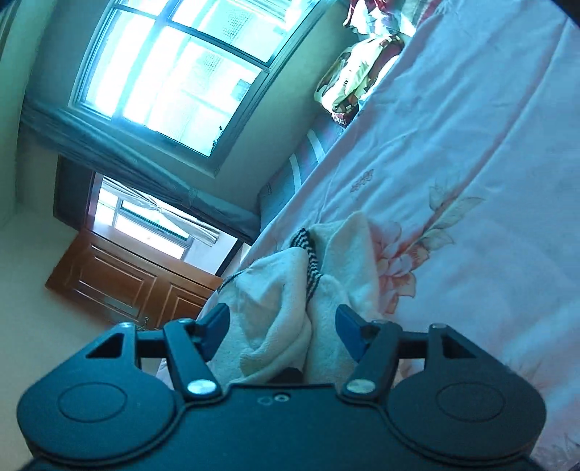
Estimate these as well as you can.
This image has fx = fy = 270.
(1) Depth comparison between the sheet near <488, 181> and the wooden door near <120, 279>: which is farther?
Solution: wooden door
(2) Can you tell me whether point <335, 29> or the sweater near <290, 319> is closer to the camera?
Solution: sweater near <290, 319>
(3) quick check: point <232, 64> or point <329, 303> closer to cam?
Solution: point <329, 303>
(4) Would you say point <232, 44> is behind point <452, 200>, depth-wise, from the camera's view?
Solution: yes
